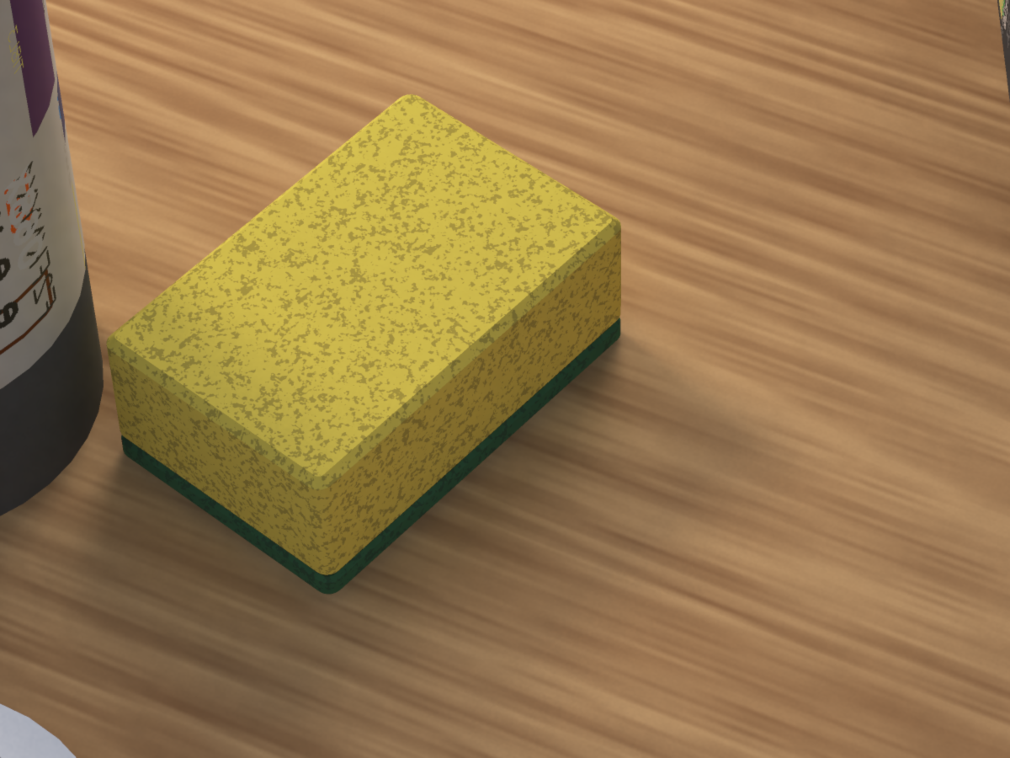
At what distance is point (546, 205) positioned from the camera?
84.0 cm

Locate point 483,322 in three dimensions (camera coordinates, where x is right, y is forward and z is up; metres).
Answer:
(-0.005, 0.818, 0.012)

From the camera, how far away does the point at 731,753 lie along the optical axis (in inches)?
31.14

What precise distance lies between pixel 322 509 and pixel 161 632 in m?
0.05

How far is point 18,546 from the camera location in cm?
83.1

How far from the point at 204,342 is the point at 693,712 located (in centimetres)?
13.3

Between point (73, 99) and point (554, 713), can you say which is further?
point (73, 99)

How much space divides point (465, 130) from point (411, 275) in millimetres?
46

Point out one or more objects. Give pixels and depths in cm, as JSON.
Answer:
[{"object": "sponge", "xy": [367, 340], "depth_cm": 81.5}]

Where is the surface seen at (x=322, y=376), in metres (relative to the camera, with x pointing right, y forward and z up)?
(-0.039, 0.809, 0.001)

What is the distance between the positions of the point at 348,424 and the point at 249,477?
26 mm

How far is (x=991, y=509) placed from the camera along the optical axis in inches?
32.74

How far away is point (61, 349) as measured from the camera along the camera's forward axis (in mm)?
822

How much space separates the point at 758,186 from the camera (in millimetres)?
897

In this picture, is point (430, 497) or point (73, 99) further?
point (73, 99)

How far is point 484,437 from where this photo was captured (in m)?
0.84

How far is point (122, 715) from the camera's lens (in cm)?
80.1
